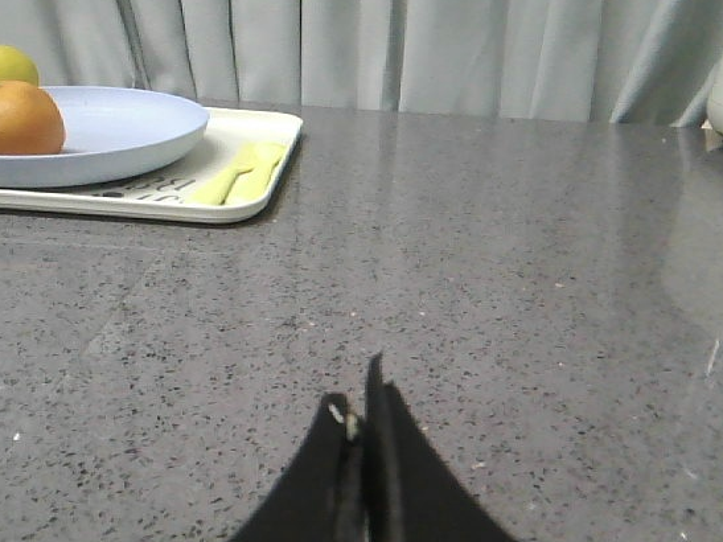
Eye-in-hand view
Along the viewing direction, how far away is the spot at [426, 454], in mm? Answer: About 90 millimetres
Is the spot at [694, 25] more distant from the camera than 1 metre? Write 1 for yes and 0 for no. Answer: 0
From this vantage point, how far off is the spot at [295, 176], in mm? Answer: About 511 millimetres
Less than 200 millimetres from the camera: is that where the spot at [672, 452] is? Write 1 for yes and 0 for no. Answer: 0
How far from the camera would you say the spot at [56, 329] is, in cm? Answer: About 29.4 centimetres
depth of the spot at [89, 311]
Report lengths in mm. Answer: About 309 millimetres
